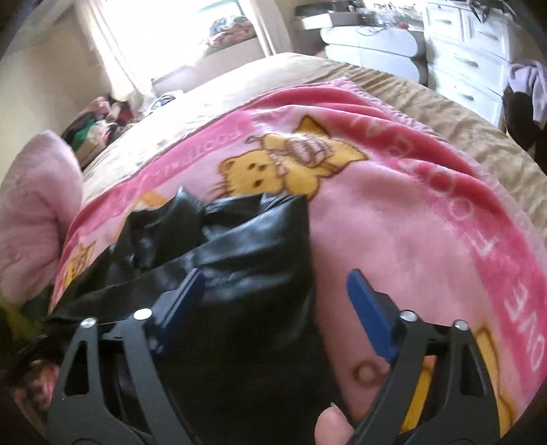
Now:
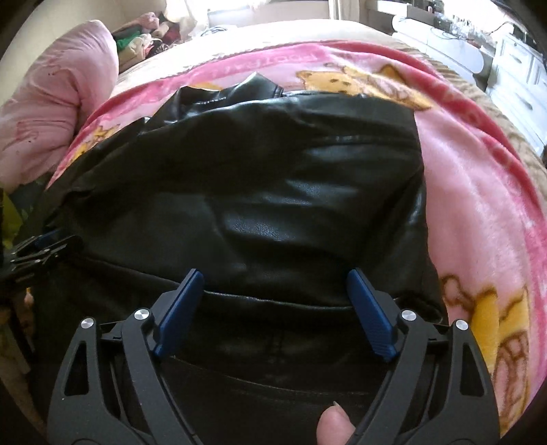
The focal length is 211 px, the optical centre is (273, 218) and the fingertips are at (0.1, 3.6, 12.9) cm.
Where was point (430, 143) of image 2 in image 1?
[347, 216]
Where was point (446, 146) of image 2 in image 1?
[367, 212]
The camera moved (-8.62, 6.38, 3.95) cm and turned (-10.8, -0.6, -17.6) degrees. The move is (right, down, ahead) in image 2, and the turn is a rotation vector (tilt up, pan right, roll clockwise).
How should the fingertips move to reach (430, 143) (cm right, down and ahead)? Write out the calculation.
Same point in image 1: (347, 216)
Lens distortion: too large to triangulate
Estimated depth ≈ 16.6 cm
Right of the camera ≈ 16.7 cm
Down from the camera ≈ -7.9 cm
From the fingertips = (right, down, depth) - fingertips = (16.7, -7.9, 16.6) - (0.1, 3.6, 12.9) = (16.6, -11.5, 3.7) cm
Is that point where the fingertips would close? no
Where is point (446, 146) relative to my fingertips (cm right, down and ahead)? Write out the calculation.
Same point in image 1: (367, 212)
Lens distortion: too large to triangulate
Estimated depth ≈ 16.0 cm
Right of the camera ≈ 18.7 cm
Down from the camera ≈ -7.7 cm
From the fingertips = (right, down, depth) - fingertips = (18.7, -7.7, 16.0) - (0.1, 3.6, 12.9) = (18.6, -11.3, 3.1) cm
Is that point where the fingertips would close? no
